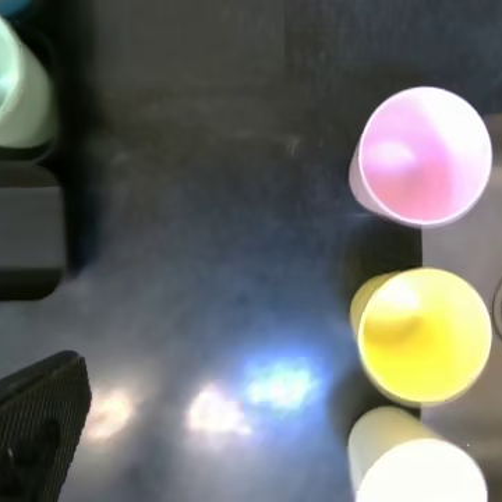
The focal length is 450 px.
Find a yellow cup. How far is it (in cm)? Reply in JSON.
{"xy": [420, 318], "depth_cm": 31.4}
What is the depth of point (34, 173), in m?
0.303
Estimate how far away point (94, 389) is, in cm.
31.5
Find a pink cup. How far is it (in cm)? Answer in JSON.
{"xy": [423, 155], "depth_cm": 30.7}
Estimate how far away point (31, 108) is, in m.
0.263
